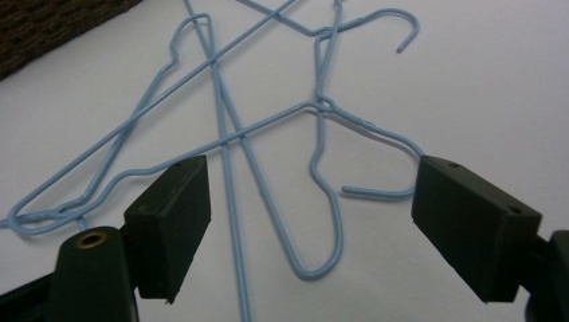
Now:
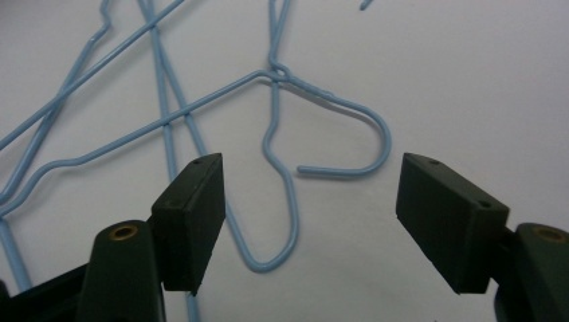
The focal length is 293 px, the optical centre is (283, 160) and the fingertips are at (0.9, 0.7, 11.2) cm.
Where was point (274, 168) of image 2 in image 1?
[320, 187]
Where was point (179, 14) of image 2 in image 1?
[235, 52]
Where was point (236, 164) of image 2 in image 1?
[286, 182]
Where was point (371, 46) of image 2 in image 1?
[407, 84]
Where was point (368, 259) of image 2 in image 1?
[408, 275]
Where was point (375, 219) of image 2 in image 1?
[414, 239]
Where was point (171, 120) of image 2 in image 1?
[228, 140]
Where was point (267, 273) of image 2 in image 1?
[314, 281]
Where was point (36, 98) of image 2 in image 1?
[113, 118]
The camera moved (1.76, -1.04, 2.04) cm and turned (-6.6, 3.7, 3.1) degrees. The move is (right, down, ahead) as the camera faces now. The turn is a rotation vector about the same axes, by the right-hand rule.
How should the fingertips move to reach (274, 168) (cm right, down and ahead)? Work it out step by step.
Match in image 1: (320, 187)
Lens distortion: small
Corrected for the turn = (320, 187) rotated by (6.6, -3.7, -3.1) degrees = (301, 152)
Shift in x = 301 - 274 = 27 px
Pixels from centre = 301 - 283 = 18 px
Depth = (focal length * move right - pixels from centre * move ahead) / shift = (293 * 1.76 - 18 * 2.04) / 27 = (515.68 - 36.72) / 27 = 478.96 / 27 = 17.7 cm
Right of the camera = (x - centre x) * depth / focal length = (274 - 283) * 17.7 / 293 = -0.5 cm
Down from the camera = (y - centre y) * depth / focal length = (168 - 160) * 17.7 / 293 = 0.5 cm
From the fingertips = (right, down, depth) - fingertips = (-0.5, 0.5, 17.7) - (0.9, 0.7, 11.2) = (-1.4, -0.2, 6.5) cm
Between the fingers? no
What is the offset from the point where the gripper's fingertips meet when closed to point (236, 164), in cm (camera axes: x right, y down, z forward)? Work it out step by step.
Match in image 1: (286, 182)
Lens distortion: small
Corrected for the turn = (286, 182) rotated by (6.6, -3.7, -3.1) degrees = (267, 149)
Shift in x = 267 - 236 = 31 px
Pixels from centre = 267 - 283 = -16 px
Depth = (focal length * move right - pixels from centre * move ahead) / shift = (293 * 1.76 - (-16) * 2.04) / 31 = (515.68 - (-32.64)) / 31 = 548.32 / 31 = 17.7 cm
Right of the camera = (x - centre x) * depth / focal length = (236 - 283) * 17.7 / 293 = -2.8 cm
Down from the camera = (y - centre y) * depth / focal length = (164 - 160) * 17.7 / 293 = 0.2 cm
From the fingertips = (right, down, depth) - fingertips = (-2.8, 0.2, 17.7) - (0.9, 0.7, 11.2) = (-3.7, -0.5, 6.5) cm
Between the fingers? no
